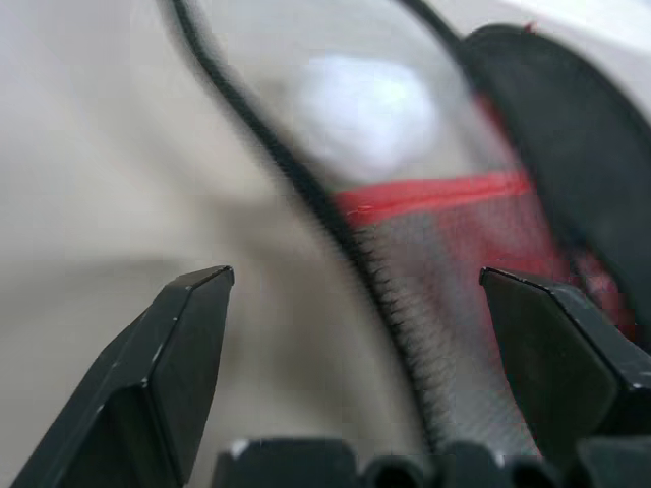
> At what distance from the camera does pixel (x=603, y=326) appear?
About 6.8 cm
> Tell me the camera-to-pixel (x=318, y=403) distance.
About 9.8 cm
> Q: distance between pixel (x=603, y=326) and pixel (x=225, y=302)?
About 7.5 cm
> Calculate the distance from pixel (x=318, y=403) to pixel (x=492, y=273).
About 5.3 cm
